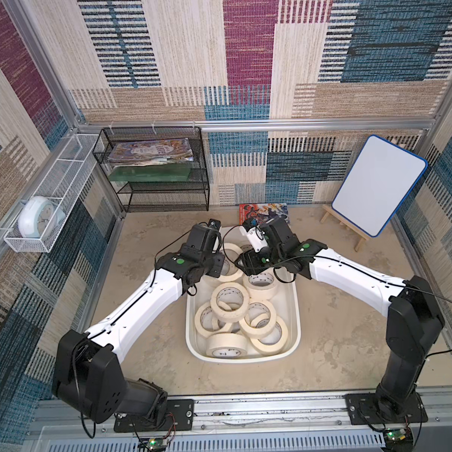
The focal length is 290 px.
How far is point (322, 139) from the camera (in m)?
1.05
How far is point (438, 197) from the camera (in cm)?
99.3
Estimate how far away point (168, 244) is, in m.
0.76
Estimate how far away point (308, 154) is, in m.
1.09
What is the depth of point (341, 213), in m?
1.09
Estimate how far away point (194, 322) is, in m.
0.84
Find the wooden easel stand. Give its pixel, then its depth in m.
(337, 217), 1.092 m
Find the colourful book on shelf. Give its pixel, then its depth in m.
(171, 150), 0.872 m
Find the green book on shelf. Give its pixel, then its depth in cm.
(168, 172), 102.9 cm
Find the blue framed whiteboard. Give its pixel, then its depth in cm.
(381, 173), 87.7 cm
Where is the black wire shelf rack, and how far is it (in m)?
(166, 166), 0.831 m
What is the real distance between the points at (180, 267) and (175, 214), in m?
0.68
